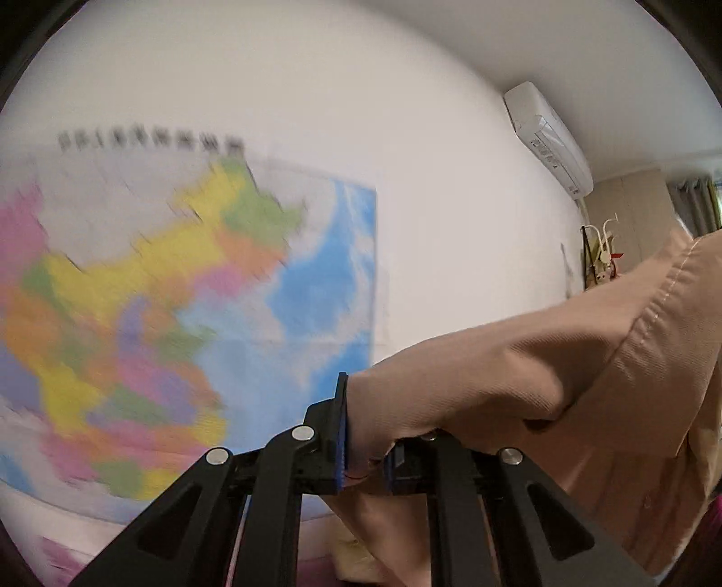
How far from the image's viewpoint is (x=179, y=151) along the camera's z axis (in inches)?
11.09

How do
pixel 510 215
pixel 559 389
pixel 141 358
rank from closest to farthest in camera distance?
pixel 559 389 → pixel 141 358 → pixel 510 215

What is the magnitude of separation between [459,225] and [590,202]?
1.496m

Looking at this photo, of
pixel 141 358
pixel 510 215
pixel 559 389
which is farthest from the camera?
pixel 510 215

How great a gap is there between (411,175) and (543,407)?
19.43 inches

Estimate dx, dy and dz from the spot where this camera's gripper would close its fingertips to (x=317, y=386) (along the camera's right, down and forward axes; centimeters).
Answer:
(-6.1, 6.9, 24.2)

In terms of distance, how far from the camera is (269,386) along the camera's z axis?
1.116 ft

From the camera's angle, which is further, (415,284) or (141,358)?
(415,284)

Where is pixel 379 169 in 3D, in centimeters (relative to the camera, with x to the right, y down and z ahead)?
(3.1, -24.6, 44.2)

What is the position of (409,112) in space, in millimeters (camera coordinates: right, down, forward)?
(104, -436, 495)

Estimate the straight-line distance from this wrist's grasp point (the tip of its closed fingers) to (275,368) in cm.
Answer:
24.5

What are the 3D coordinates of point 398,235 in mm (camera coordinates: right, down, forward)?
(61, -126, 451)

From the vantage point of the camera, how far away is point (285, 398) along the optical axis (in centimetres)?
35.0

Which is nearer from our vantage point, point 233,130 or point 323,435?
point 323,435

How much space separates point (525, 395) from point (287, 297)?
0.320 metres

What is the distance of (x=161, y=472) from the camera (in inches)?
10.10

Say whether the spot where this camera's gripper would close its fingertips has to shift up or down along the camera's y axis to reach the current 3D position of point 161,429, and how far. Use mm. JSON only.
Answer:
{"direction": "down", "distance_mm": 115}

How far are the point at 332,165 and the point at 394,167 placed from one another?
0.125 m

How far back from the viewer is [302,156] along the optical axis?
372 millimetres

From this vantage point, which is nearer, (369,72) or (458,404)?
(458,404)

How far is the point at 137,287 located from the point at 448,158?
632mm

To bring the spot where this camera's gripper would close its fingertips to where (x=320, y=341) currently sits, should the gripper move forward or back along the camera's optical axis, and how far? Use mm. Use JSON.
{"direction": "forward", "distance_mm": 246}

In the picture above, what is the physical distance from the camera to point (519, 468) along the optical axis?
2.36 inches

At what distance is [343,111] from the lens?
413mm

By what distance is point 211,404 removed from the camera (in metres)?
0.300

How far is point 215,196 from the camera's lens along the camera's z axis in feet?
1.020

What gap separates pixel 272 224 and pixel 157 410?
28.8cm
